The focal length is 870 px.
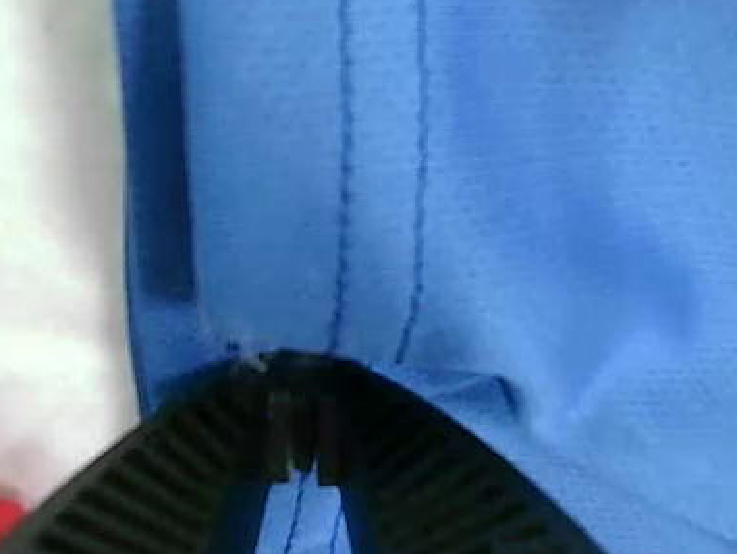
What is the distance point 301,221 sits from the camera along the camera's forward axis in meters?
0.109

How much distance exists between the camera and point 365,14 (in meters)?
0.102

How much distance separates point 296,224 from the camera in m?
0.109

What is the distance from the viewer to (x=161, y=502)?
0.310 feet

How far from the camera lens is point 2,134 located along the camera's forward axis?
0.113m

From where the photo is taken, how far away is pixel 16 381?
134 millimetres

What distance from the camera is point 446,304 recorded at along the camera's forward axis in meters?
0.117

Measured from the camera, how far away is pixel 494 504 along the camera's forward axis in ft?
0.311

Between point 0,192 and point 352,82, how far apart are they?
5.1cm

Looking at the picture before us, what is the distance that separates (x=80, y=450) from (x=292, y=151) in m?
0.070

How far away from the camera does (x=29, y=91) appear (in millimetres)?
110

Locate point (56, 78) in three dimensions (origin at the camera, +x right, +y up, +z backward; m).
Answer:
(-0.040, 0.025, -0.109)

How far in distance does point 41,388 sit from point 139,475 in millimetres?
45

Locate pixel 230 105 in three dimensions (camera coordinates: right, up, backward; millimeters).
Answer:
(-16, 20, -100)

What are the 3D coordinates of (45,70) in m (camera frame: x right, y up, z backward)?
(-0.041, 0.026, -0.109)

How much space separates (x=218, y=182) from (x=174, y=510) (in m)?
0.038

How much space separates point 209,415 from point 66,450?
0.146 ft
